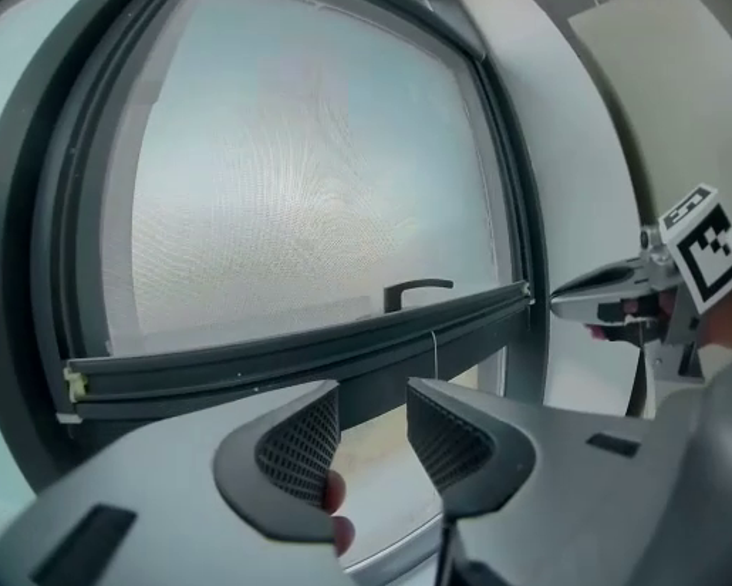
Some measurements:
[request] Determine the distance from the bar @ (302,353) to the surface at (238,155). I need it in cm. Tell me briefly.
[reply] That's roughly 26 centimetres.
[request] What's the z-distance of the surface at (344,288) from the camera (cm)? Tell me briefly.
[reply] The depth is 31 centimetres.
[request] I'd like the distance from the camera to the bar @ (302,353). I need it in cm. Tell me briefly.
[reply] The depth is 21 centimetres.
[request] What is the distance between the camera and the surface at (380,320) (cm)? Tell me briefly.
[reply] 26 centimetres or so.
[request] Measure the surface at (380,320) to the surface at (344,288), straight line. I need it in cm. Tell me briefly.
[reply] I'd say 8 centimetres.
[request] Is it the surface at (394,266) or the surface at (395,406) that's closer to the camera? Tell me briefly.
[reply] The surface at (395,406) is the nearer one.
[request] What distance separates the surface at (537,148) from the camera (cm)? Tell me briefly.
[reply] Somewhere near 42 centimetres.
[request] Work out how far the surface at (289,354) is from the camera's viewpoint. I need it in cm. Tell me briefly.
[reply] 21 centimetres, roughly.
